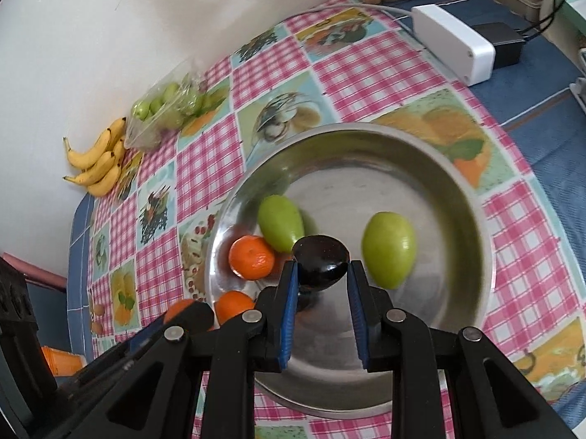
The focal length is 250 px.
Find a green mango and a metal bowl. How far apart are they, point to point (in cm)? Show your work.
Green mango: at (278, 218), depth ≈ 20.4 cm
Metal bowl: at (342, 173), depth ≈ 23.1 cm
Offset across the image ≈ 6.7 cm
Depth offset = 23.1 - 20.4 = 2.7 cm
Total distance = √(offset across the image² + depth offset²) = √(6.7² + 2.7²) = 7.2 cm
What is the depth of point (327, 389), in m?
0.16
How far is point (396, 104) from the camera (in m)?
0.24
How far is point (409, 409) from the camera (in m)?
0.04
